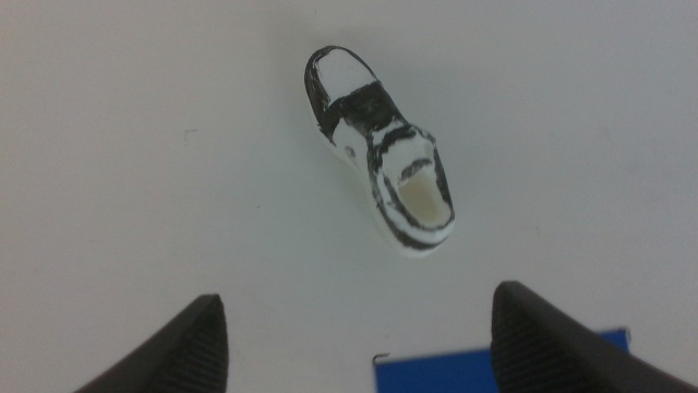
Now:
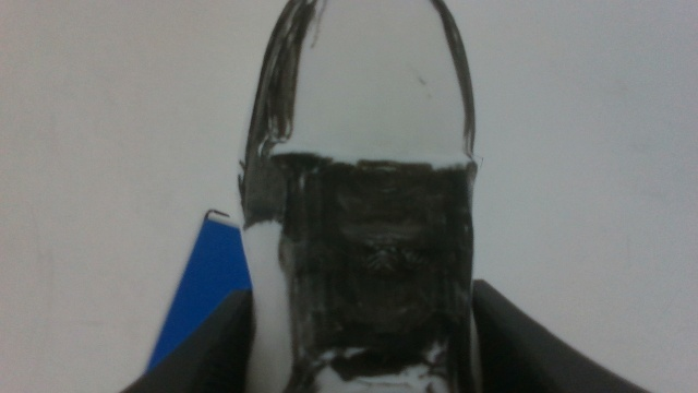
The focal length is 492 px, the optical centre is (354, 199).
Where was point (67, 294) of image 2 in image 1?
out of view
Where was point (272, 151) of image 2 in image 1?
moved
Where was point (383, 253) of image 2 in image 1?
moved
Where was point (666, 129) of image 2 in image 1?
[652, 168]
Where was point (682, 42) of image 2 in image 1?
[638, 99]
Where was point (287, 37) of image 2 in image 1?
moved
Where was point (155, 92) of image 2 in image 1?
[303, 293]
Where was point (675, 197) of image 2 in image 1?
[676, 214]
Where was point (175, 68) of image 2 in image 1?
[308, 268]
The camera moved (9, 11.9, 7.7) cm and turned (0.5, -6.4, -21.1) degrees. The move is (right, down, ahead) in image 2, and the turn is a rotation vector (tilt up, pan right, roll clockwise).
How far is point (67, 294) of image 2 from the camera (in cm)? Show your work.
In image 1: out of view, so can't triangulate
Depth by eye ≈ 25.4 cm
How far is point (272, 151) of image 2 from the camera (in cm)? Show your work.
In image 1: it moved, so can't triangulate
Depth by eye ≈ 9.2 cm
